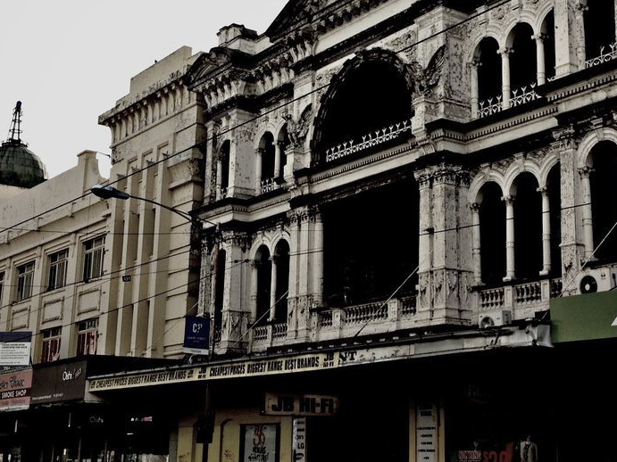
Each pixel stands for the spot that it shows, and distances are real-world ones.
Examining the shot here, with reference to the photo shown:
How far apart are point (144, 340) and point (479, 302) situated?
54.0 feet

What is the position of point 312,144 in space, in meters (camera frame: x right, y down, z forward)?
(0.14, -2.52, 30.24)

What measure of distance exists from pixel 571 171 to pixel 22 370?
24.4 m

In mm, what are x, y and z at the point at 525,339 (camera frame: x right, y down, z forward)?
(4152, 2081, 19592)

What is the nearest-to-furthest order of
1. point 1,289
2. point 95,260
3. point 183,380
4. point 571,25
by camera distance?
point 571,25 → point 183,380 → point 95,260 → point 1,289

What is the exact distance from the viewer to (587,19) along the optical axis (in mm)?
22924

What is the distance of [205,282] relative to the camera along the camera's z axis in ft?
114

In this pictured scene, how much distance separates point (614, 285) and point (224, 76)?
17.9 m

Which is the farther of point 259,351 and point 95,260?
point 95,260

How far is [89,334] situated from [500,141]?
22.6m

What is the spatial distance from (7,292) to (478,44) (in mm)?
30508

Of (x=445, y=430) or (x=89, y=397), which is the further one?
(x=89, y=397)

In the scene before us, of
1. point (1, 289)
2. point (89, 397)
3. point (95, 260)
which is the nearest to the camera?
point (89, 397)

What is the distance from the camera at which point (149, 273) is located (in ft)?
123

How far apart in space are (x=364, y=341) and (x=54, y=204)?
963 inches

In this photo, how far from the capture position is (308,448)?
95.4 ft

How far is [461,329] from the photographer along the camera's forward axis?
23.5 m

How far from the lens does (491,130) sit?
80.8 ft

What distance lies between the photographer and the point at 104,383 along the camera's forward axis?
3382 cm

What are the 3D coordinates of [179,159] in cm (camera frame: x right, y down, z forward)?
(-465, -261, 3774)

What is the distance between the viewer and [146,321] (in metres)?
37.6

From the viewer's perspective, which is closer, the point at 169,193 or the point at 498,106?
the point at 498,106

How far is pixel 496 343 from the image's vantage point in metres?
20.2
